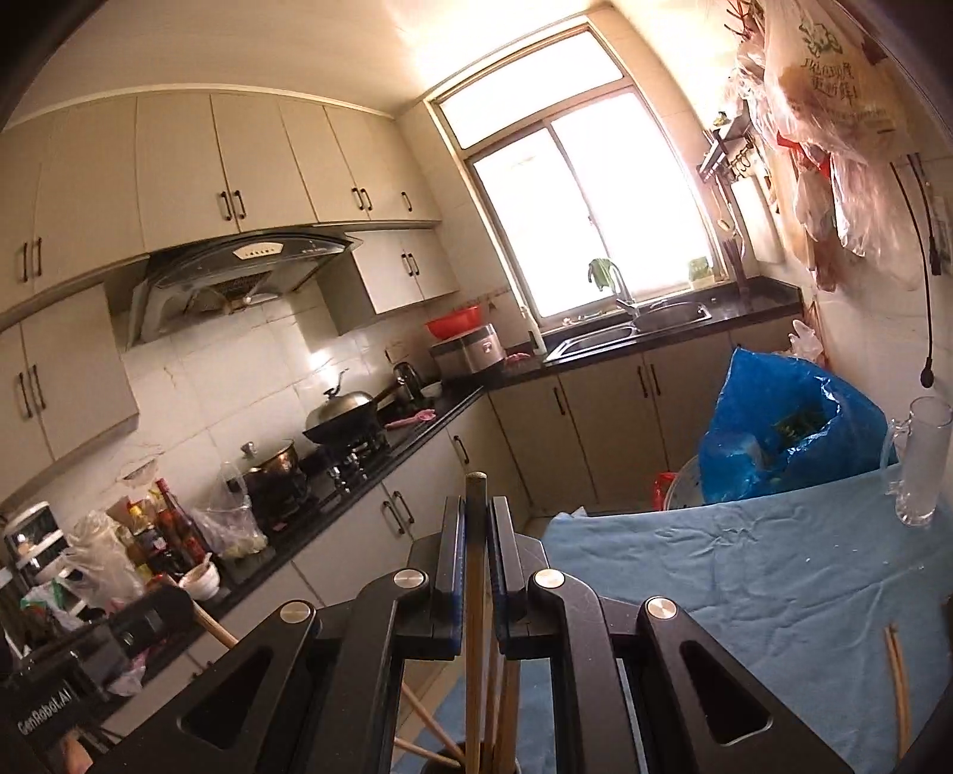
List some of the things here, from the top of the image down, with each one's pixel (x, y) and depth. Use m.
1. stainless steel sink: [673, 316]; 1.291 m
2. red plastic basin: [455, 323]; 1.935 m
3. silver rice cooker: [469, 354]; 1.610 m
4. black electric kettle: [409, 381]; 1.860 m
5. metal cooking pot: [342, 418]; 1.231 m
6. black wok: [359, 421]; 1.281 m
7. metal cooking pot: [277, 462]; 0.994 m

